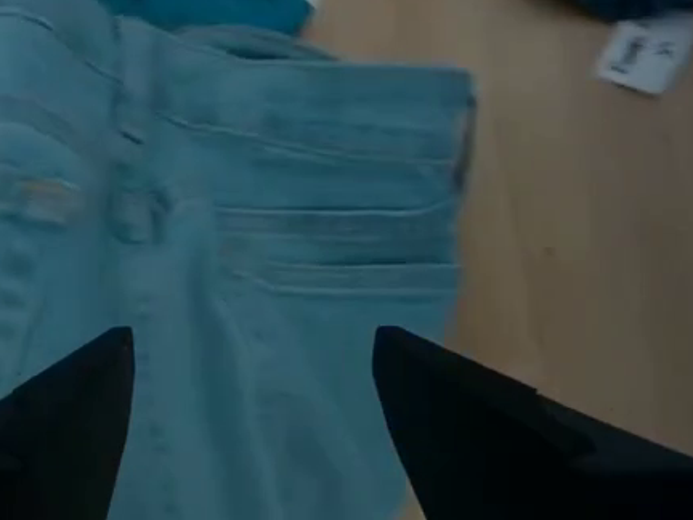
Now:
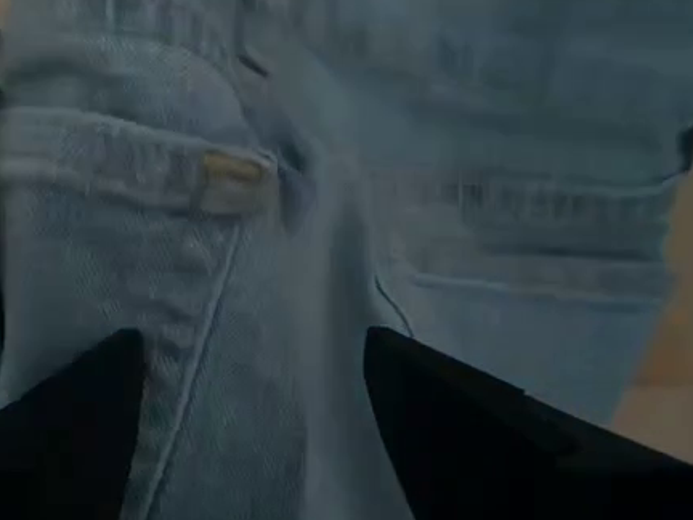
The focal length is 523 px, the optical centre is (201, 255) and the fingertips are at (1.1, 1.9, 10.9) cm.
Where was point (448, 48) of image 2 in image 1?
[277, 120]
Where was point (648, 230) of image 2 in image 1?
[433, 240]
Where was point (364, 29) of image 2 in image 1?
[214, 109]
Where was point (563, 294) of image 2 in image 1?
[379, 290]
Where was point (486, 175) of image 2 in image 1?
[314, 209]
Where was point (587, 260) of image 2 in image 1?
[392, 265]
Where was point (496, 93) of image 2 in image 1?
[312, 150]
